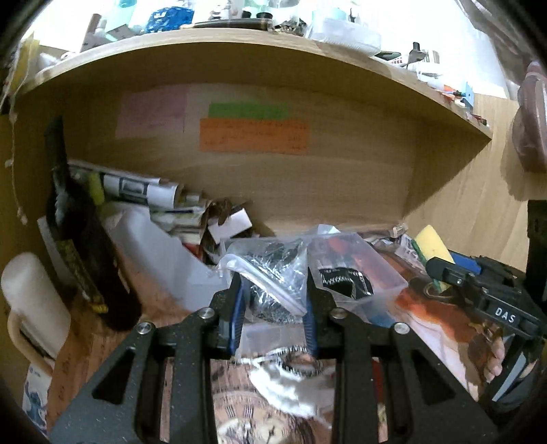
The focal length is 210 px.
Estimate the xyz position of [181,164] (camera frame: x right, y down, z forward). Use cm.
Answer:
(-17.3, -10.6, 35.9)

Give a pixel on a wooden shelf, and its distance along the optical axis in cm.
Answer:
[259,44], 12.6 cm

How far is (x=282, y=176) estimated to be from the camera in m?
0.413

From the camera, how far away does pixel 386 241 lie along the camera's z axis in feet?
1.728

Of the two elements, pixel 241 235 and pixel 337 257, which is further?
pixel 337 257

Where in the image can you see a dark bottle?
(85, 259)

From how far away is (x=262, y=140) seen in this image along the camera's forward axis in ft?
1.221

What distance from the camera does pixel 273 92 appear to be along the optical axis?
1.086 feet

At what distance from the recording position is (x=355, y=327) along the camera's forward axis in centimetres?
6.7

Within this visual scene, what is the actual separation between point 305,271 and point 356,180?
400mm

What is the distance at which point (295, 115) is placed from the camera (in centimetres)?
35.9

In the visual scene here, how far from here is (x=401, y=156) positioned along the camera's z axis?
17.24 inches

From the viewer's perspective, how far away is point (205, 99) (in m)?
0.314

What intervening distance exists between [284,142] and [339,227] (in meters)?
0.247

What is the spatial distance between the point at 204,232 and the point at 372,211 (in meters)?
0.403

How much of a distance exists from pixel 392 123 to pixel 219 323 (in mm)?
512

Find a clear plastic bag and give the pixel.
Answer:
(273, 272)

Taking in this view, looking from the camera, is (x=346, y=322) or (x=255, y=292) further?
(x=255, y=292)

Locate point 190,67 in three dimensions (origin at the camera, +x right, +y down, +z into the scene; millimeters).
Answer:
(-102, -189, 193)

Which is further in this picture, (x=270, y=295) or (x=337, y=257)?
(x=337, y=257)

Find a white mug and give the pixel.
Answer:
(30,304)

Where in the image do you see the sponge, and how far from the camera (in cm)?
(432, 244), 16.1 cm
